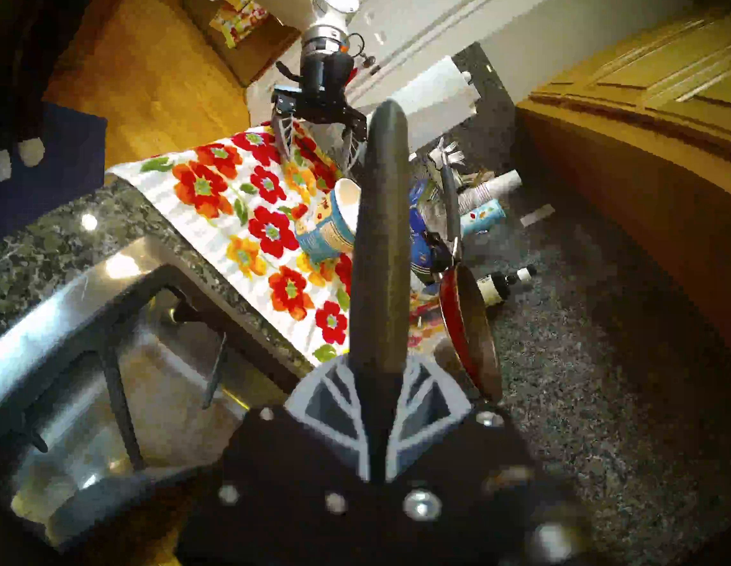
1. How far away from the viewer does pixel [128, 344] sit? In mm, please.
208 millimeters
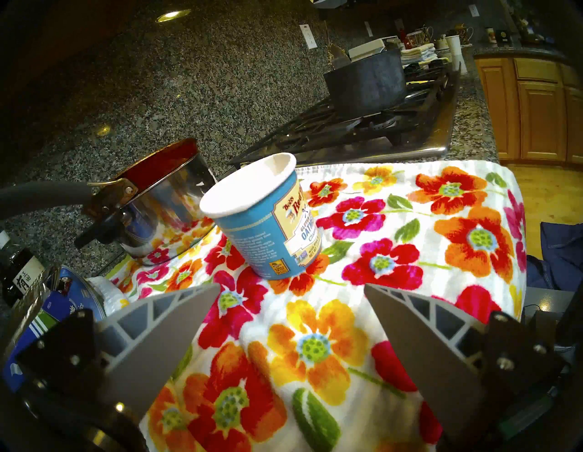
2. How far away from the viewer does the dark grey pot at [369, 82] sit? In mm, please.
348 millimeters
